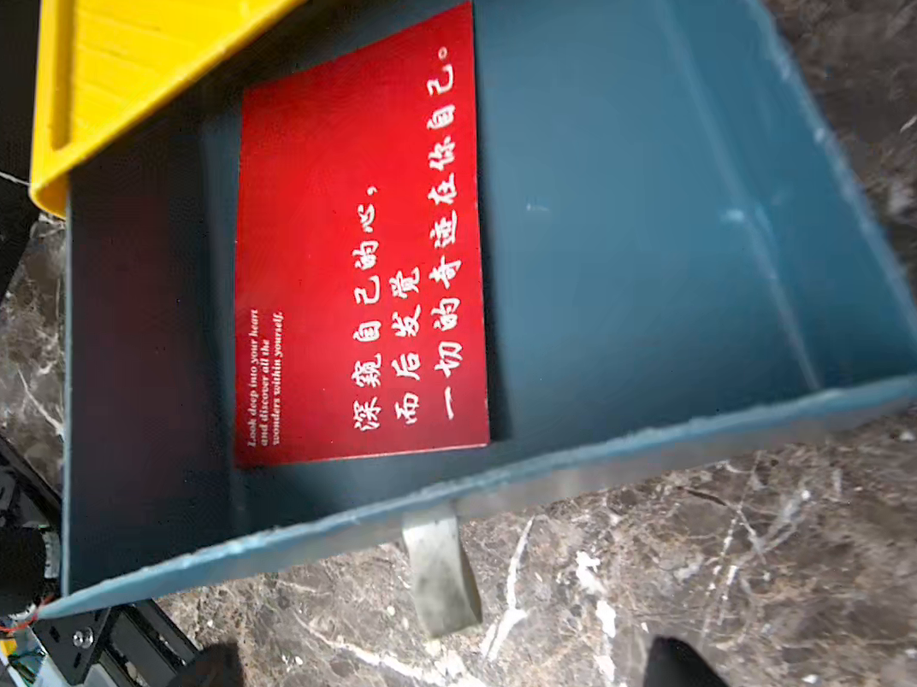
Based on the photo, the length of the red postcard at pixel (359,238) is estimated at 5.4 inches.
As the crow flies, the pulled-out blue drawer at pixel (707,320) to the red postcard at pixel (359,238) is 4.4 inches.
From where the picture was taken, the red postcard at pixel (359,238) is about 7.7 inches away.
